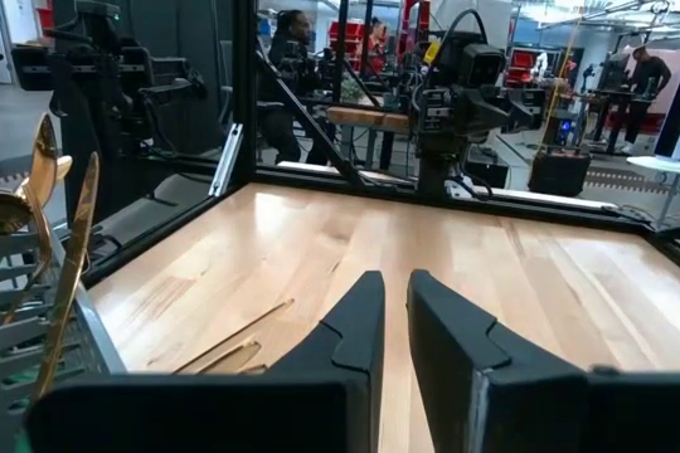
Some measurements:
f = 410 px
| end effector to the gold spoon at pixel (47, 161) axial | 0.145 meters. |
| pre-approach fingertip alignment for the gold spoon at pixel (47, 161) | 0.194 meters to the left and 0.006 meters up. |
